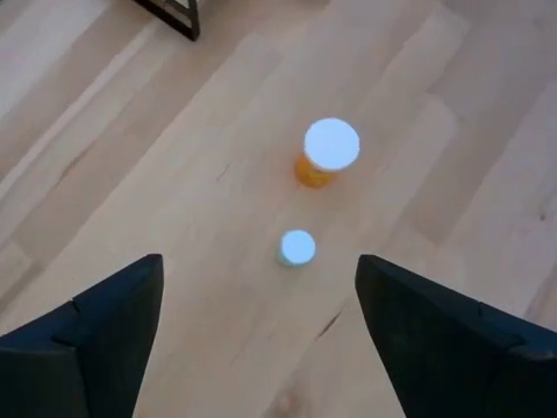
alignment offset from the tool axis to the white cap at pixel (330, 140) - 8 cm right / 1 cm up
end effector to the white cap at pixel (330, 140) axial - 21 cm
